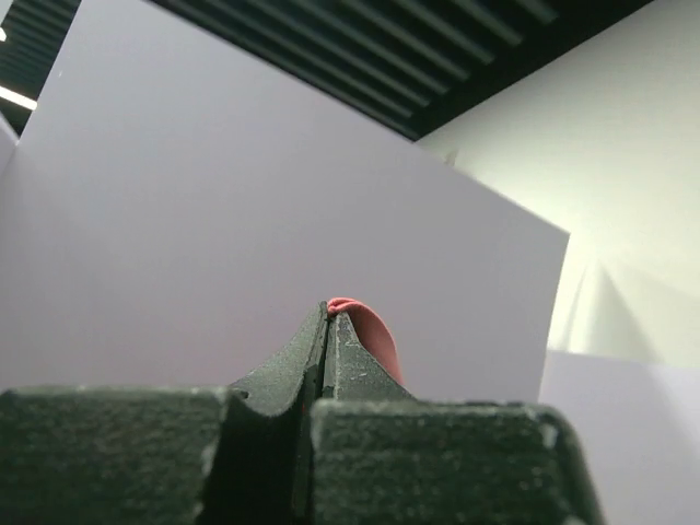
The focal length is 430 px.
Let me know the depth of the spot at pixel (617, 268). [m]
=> 1.39 m
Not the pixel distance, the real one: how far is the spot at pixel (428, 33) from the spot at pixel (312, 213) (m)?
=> 2.43 m
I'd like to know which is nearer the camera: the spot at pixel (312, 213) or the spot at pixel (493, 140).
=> The spot at pixel (312, 213)
